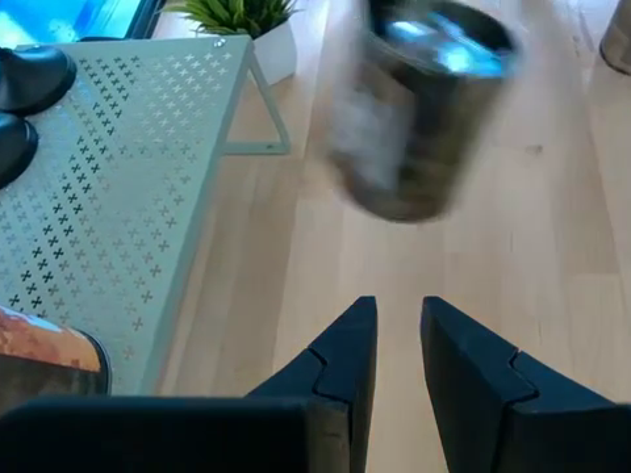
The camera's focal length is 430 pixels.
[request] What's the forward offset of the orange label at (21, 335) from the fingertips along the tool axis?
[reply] 6 centimetres.
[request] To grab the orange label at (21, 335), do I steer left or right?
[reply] Left.
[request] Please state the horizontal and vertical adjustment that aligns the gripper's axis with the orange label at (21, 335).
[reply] Left by 15 centimetres, down by 4 centimetres.
